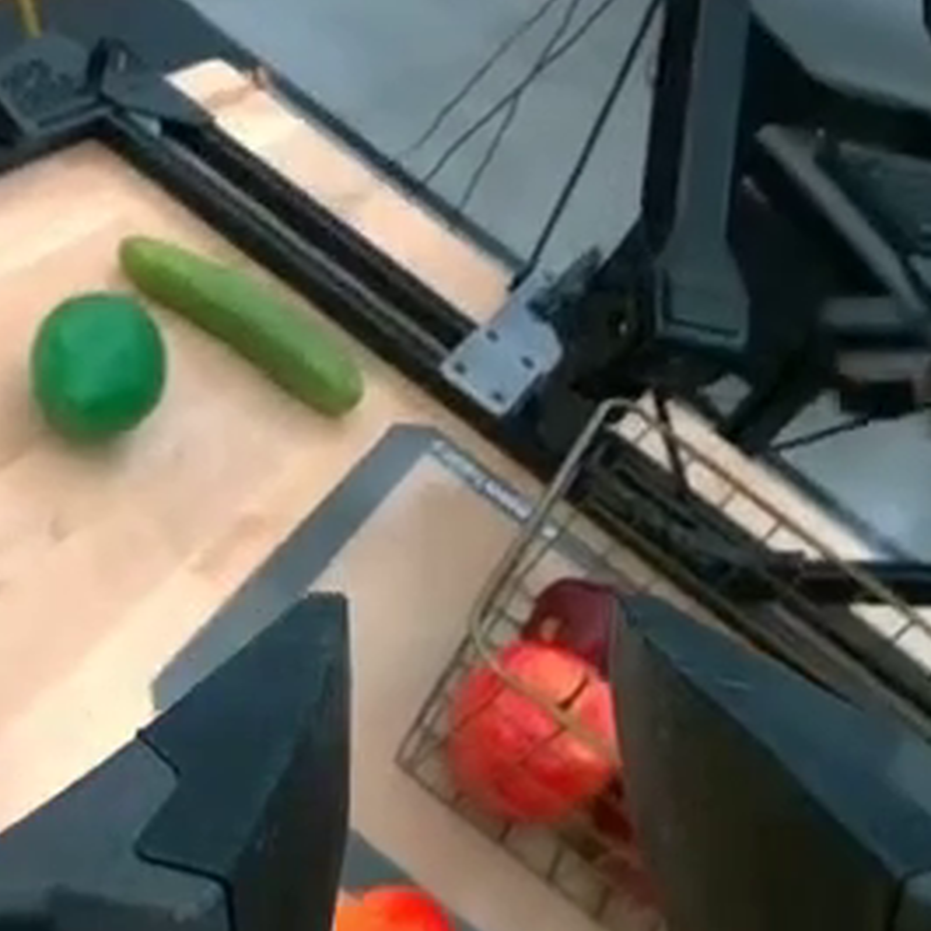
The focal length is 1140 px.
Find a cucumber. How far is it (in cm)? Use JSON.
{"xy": [288, 344], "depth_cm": 65.9}
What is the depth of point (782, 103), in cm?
116.6
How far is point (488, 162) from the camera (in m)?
2.85
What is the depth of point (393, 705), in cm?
55.9
